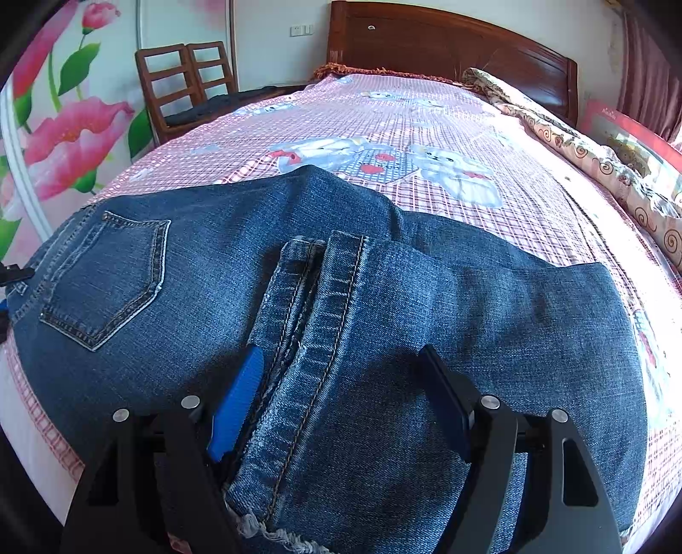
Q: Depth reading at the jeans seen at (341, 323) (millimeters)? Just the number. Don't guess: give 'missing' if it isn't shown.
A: 111
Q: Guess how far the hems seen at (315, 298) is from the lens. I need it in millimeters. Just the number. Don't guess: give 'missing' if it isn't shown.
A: 117
